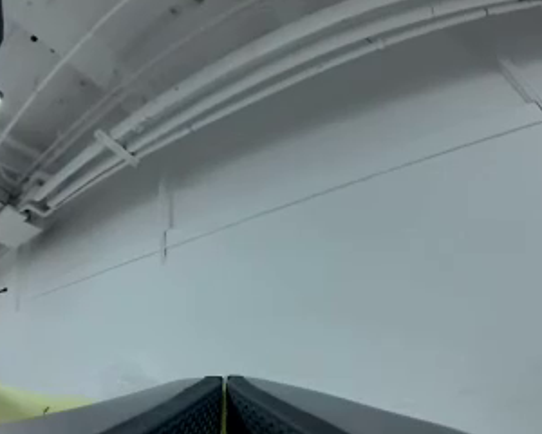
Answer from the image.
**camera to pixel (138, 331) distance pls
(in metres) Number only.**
1.52

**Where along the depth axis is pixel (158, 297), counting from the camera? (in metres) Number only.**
1.57

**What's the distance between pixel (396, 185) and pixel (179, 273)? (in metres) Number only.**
1.31

